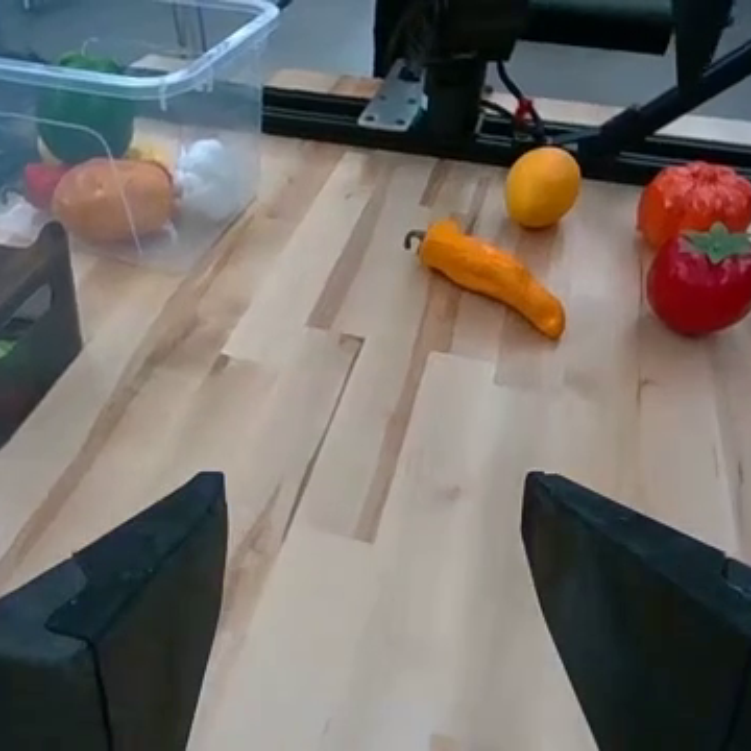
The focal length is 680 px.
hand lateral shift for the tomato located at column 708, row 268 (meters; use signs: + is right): +0.23
